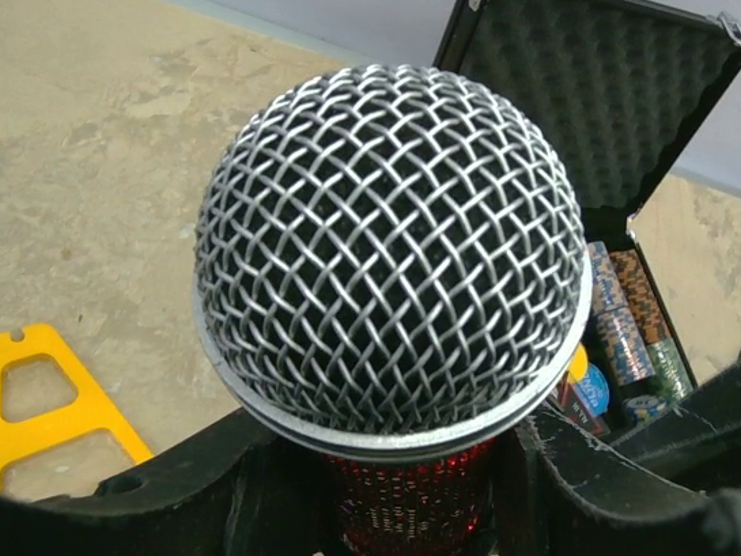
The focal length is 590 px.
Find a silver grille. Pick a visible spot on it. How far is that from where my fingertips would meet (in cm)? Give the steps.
Where the fingertips would meet: pixel (408, 367), depth ≈ 14.8 cm
Silver grille: pixel (393, 273), depth ≈ 6.6 cm
Ahead = object depth - fingertip depth = 6.6 - 14.8 = -8.2 cm
Right of the fingertips ≈ 0.3 cm
Down from the fingertips ≈ -2.4 cm
Total distance = √(ahead² + right² + down²) = √((-8.2)² + 0.3² + (-2.4)²) = 8.5 cm
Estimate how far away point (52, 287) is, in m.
0.360
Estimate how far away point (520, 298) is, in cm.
7.2
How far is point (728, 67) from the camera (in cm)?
49.4
